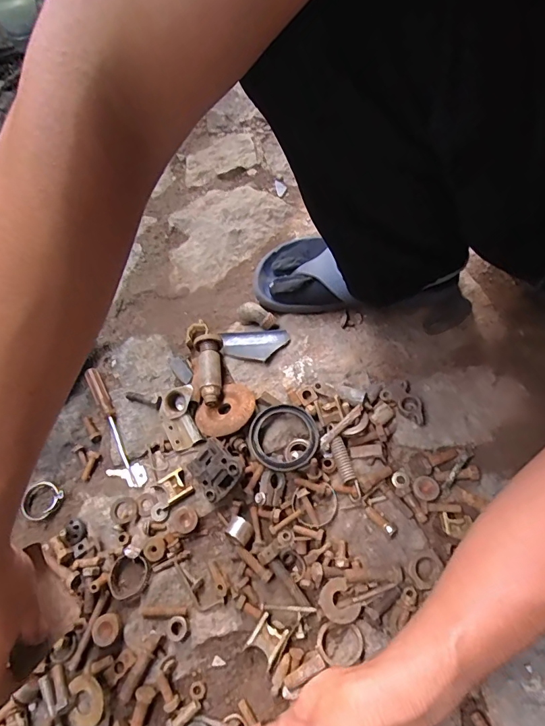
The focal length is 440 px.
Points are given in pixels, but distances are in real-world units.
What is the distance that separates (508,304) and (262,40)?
1.653ft

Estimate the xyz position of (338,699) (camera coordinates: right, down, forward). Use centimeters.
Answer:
(4.3, 22.0, 29.6)

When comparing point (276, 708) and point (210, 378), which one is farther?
point (210, 378)

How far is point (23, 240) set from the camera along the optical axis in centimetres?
15.8

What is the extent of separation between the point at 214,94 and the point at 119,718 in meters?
0.48

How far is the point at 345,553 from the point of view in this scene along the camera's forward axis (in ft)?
1.43

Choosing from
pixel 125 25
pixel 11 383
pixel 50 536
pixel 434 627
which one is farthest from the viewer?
pixel 50 536

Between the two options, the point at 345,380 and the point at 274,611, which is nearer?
the point at 274,611

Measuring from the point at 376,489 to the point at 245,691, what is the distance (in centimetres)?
21.6

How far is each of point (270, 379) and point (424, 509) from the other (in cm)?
21.2

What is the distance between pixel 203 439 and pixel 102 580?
0.16 meters

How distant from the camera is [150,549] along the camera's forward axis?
434 mm

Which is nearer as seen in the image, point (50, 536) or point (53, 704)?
point (53, 704)

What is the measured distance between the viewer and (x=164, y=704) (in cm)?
38.6

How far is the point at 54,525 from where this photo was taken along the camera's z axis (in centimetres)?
45.2

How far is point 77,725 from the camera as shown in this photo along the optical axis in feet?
1.24

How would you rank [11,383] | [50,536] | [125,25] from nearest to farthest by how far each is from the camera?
[125,25] → [11,383] → [50,536]

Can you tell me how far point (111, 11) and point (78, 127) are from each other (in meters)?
0.04

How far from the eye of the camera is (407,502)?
0.45m

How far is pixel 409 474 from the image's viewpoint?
0.48 metres

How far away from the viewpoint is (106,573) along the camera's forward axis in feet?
1.40

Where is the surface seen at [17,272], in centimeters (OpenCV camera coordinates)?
(-9.9, -3.5, 16.3)

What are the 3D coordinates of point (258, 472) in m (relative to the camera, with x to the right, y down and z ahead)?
(-0.015, 0.116, 0.464)
